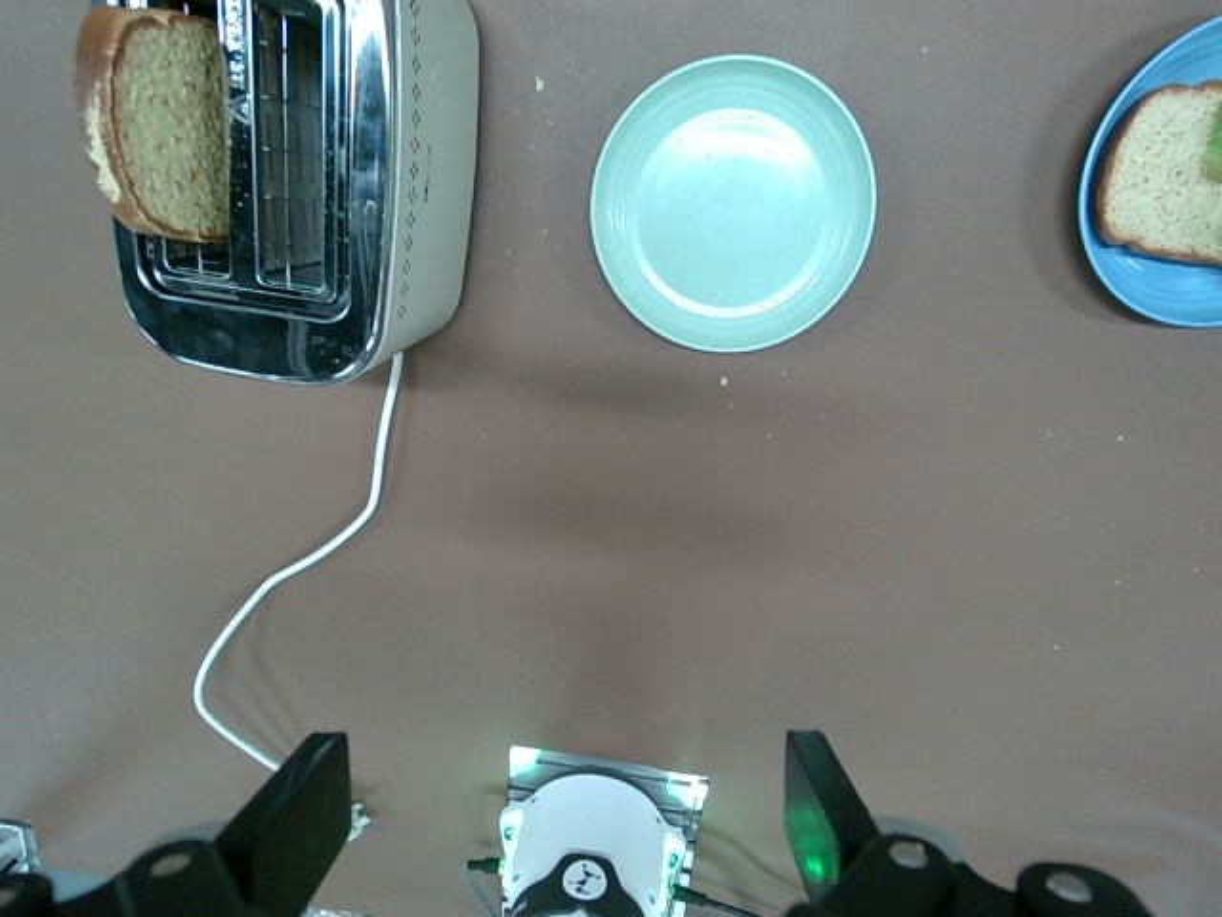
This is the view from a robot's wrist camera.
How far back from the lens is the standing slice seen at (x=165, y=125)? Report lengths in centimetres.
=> 35.7 cm
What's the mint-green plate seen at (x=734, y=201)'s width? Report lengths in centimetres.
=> 19.9 cm
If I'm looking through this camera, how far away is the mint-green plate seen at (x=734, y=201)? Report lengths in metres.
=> 0.531 m
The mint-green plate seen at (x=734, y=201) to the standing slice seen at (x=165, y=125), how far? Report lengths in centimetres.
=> 35.1 cm
